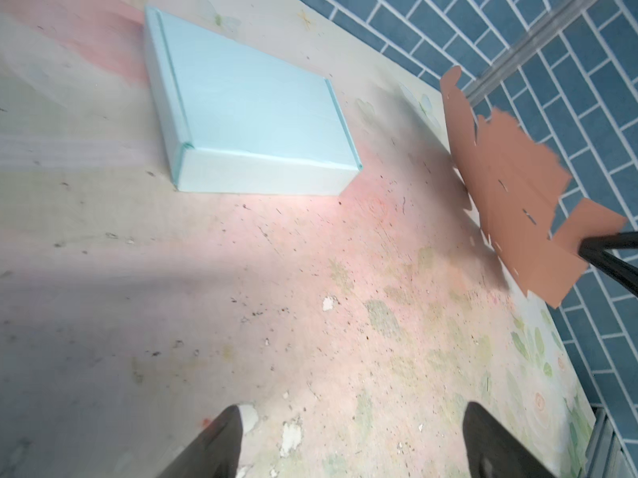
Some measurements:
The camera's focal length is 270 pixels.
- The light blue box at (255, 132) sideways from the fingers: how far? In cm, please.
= left: 6.7
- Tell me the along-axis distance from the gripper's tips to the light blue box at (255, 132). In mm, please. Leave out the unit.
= 155
